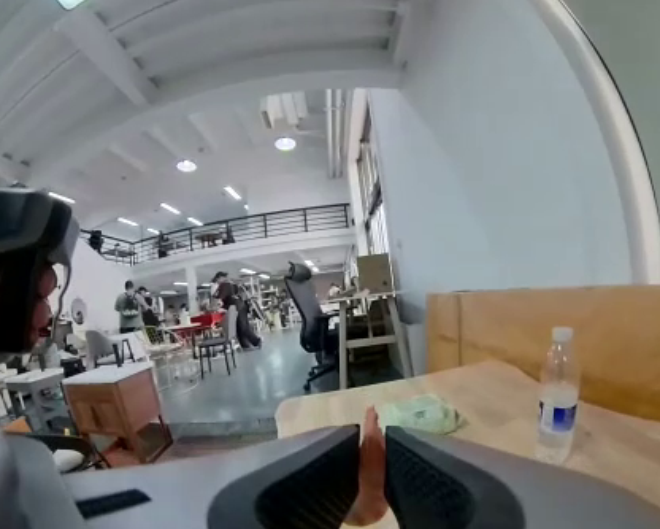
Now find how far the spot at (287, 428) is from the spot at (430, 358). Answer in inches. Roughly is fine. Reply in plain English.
The Euclidean distance from the spot at (430, 358) to the spot at (287, 428) measures 46 inches.

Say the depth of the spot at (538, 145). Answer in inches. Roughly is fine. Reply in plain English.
The range from the camera to the spot at (538, 145) is 22 inches.

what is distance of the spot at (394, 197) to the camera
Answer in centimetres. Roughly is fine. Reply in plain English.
From the lens, the spot at (394, 197) is about 248 centimetres away.

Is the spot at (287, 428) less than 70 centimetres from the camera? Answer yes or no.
yes

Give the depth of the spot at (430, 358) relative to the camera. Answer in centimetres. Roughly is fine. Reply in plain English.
In camera coordinates, the spot at (430, 358) has a depth of 139 centimetres.

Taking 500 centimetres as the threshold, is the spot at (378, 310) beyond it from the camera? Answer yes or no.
no

